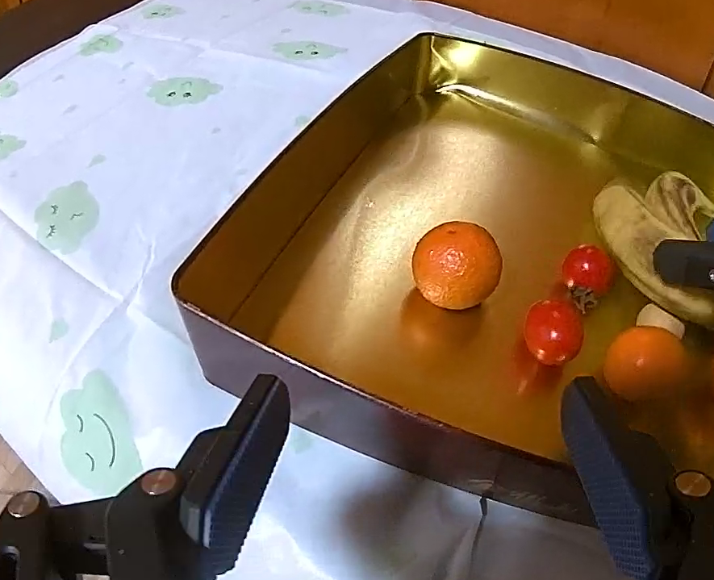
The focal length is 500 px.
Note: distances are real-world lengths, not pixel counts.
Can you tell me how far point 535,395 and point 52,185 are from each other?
0.317 metres

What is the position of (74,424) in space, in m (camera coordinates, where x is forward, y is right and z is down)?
(0.190, -0.127, 0.061)

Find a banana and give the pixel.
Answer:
(649, 244)

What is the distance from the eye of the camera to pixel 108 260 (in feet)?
0.797

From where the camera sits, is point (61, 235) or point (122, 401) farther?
point (61, 235)

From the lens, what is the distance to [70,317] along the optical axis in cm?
21.9

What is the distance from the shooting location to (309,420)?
17.8cm

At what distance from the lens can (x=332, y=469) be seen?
0.180 metres

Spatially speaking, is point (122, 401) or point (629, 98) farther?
point (629, 98)

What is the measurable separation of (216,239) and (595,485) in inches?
5.96

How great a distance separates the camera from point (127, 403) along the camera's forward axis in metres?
0.194

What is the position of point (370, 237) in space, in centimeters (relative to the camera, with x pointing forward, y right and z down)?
(25.7, 0.7, -2.7)

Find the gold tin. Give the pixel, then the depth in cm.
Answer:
[298, 179], 23.8 cm

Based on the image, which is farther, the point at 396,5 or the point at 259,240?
the point at 396,5

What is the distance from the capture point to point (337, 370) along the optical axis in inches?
8.18

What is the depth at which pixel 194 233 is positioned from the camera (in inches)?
10.21

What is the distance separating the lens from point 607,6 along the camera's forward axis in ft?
1.404

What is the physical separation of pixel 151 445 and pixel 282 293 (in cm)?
9.3
